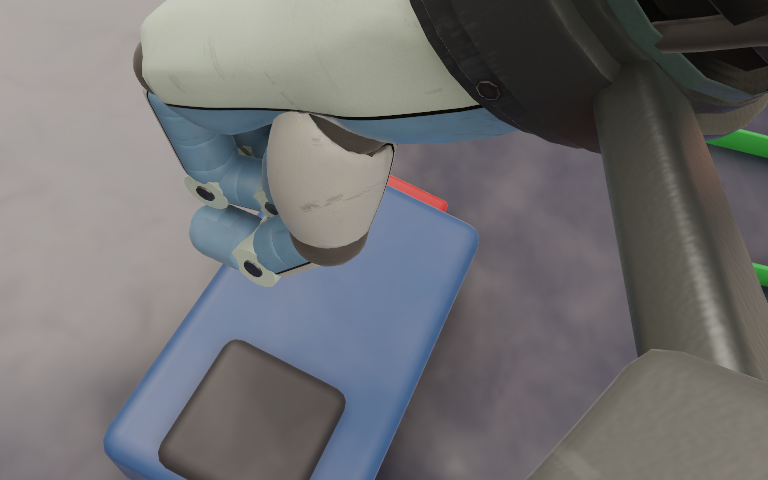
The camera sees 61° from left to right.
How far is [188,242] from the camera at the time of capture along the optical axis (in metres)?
0.308

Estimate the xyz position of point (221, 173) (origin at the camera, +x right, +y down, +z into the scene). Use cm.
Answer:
(-4.1, -1.7, 16.6)

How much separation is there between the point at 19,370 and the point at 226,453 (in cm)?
11.5

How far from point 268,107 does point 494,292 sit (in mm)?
217

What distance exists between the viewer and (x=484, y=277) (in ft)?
1.056

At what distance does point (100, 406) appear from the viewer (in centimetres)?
26.9

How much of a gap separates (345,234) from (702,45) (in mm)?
86

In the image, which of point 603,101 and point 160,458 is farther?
point 160,458

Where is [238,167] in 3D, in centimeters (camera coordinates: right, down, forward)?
(-3.7, -1.9, 16.7)

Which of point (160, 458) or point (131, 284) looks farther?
point (131, 284)

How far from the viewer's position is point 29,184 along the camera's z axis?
31.0cm

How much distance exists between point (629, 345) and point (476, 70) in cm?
26.5

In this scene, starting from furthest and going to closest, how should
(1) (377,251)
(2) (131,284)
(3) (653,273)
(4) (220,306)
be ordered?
(2) (131,284) > (1) (377,251) > (4) (220,306) > (3) (653,273)

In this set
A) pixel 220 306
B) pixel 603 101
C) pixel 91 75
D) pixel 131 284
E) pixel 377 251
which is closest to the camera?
pixel 603 101

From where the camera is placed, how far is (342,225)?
0.443ft

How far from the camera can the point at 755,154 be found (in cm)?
38.5

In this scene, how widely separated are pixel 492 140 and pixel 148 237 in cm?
18.7

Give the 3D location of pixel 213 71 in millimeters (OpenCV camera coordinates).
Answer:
(-32, -31, 122)

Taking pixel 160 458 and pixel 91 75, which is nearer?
pixel 160 458

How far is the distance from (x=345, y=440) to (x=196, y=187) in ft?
0.349

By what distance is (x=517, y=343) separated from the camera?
0.308 metres

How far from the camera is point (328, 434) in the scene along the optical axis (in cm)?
22.5

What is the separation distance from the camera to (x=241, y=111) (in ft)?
0.416
